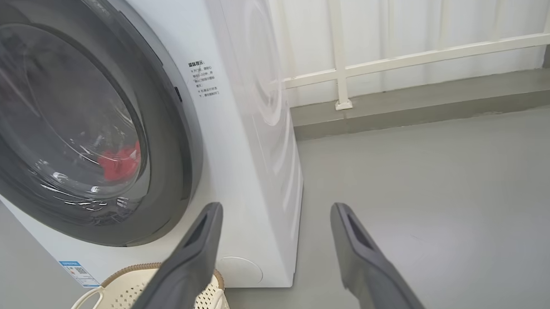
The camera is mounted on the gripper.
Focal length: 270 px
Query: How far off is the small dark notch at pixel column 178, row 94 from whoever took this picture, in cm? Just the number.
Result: 36.8
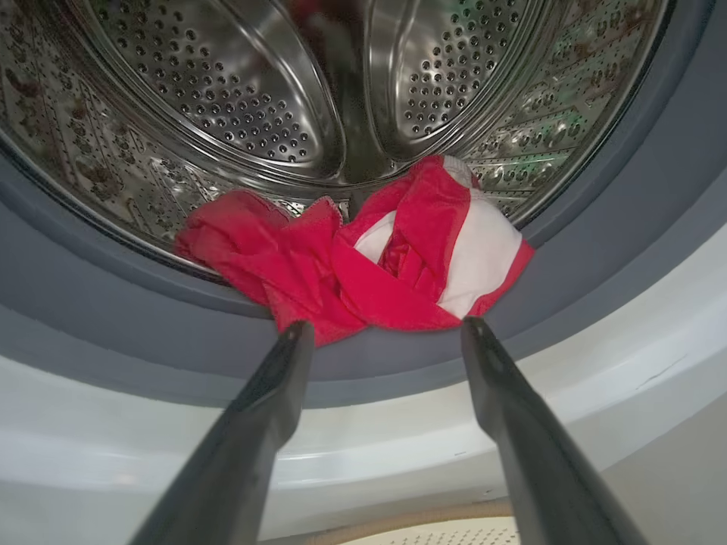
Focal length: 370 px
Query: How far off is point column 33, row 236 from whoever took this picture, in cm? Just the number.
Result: 19.7
